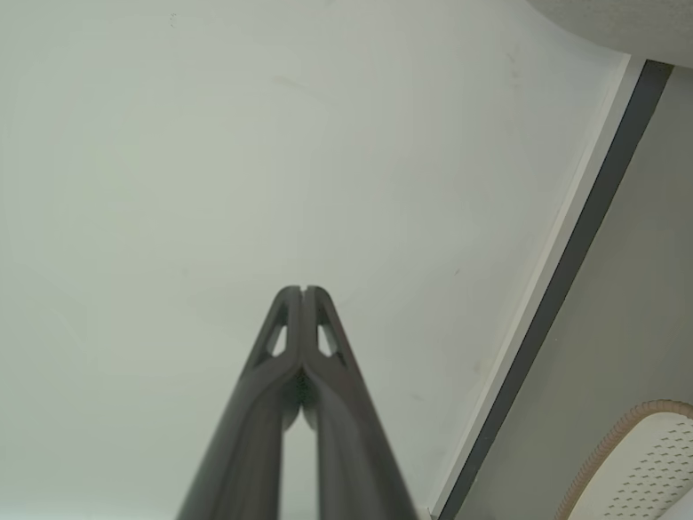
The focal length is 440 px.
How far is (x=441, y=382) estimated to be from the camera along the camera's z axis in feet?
2.676

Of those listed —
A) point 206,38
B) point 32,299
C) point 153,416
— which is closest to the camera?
point 206,38

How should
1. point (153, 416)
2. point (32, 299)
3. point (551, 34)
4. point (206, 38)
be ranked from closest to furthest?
point (206, 38), point (551, 34), point (32, 299), point (153, 416)

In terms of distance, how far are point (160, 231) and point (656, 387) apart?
68.2 cm

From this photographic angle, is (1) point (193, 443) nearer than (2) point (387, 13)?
No

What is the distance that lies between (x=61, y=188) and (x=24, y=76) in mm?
135

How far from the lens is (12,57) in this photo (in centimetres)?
45.2

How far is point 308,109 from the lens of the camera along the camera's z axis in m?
0.534

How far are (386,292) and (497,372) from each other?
28.5cm

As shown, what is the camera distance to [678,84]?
56.3 centimetres

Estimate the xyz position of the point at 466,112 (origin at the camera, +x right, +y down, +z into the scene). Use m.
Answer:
(0.150, -0.186, 0.567)

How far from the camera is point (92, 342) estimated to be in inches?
26.04

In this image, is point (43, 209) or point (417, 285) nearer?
point (43, 209)

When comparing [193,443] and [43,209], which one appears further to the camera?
[193,443]

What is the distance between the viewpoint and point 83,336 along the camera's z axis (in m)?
0.653

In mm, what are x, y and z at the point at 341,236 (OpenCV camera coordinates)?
(-9, -33, 631)

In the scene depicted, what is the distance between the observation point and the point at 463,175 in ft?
2.004

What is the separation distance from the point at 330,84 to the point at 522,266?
410mm

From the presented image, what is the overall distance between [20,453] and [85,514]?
0.755 ft

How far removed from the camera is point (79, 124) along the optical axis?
49.9 cm

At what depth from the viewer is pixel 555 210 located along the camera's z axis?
66.1 cm

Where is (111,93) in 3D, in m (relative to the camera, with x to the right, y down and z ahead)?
(-0.275, -0.195, 0.489)

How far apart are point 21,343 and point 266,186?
1.560 feet
